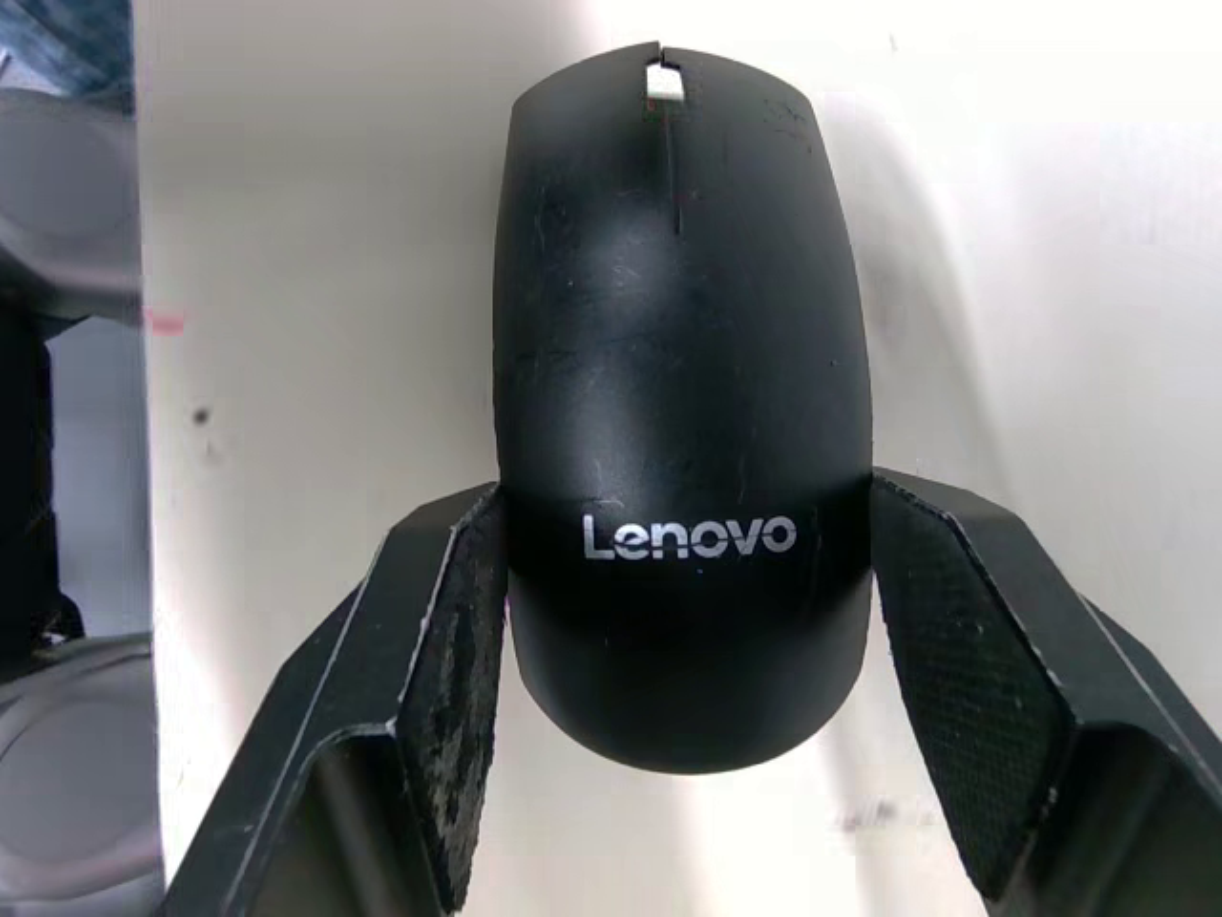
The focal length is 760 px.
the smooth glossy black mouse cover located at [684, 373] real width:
5.0 cm
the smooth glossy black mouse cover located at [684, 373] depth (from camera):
9.1 cm
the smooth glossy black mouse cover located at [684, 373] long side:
9.9 cm
